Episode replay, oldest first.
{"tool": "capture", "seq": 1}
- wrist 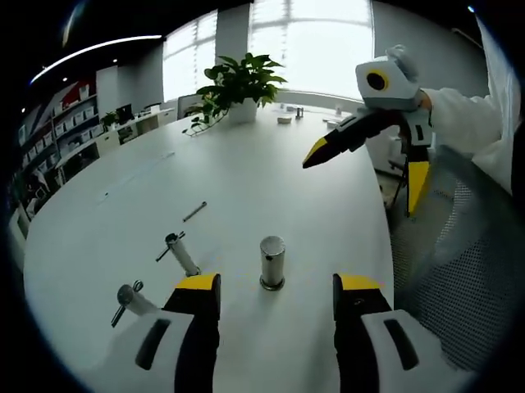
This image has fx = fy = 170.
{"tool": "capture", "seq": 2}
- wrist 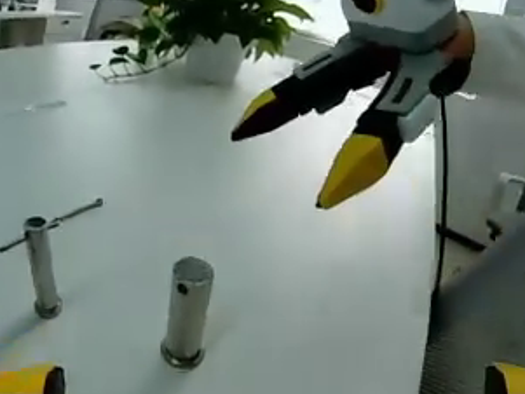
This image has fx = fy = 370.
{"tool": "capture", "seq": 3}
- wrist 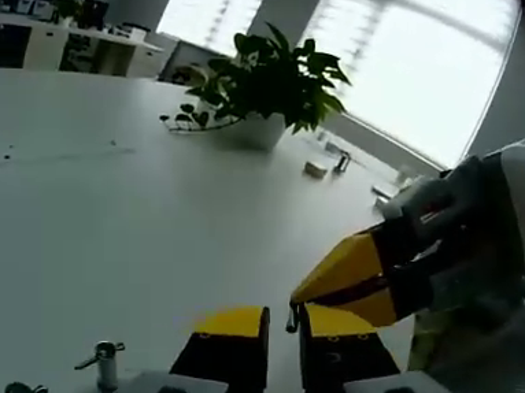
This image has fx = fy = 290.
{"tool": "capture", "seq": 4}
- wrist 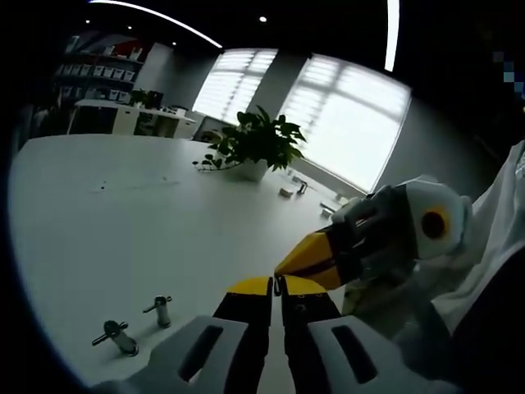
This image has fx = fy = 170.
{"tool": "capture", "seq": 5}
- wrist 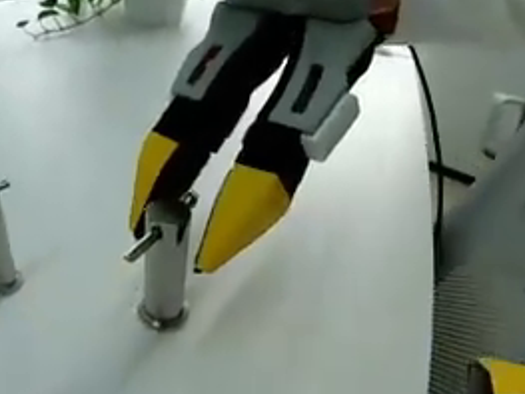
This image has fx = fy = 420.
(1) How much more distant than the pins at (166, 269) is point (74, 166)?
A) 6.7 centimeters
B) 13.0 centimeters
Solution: B
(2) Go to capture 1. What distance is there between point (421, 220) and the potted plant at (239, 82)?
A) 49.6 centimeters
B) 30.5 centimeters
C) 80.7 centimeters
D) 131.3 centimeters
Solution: C
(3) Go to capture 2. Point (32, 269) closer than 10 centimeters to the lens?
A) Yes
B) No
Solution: B
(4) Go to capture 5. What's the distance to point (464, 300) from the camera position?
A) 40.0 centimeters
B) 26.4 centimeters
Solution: B
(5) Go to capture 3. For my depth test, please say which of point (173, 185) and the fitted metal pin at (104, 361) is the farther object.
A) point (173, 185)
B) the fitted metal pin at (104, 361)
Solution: A
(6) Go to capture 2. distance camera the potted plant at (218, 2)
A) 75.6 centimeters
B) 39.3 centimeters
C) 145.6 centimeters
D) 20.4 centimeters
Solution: A
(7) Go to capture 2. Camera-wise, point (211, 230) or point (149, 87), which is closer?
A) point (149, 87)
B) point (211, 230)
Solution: B
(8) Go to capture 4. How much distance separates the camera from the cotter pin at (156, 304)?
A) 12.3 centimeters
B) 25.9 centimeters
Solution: A
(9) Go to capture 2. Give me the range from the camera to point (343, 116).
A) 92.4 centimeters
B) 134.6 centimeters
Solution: A
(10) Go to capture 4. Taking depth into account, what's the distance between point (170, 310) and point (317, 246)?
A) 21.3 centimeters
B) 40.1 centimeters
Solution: A
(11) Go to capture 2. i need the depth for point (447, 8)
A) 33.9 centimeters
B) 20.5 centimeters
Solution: B
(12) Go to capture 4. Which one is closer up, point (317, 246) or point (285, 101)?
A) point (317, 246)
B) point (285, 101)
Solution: A
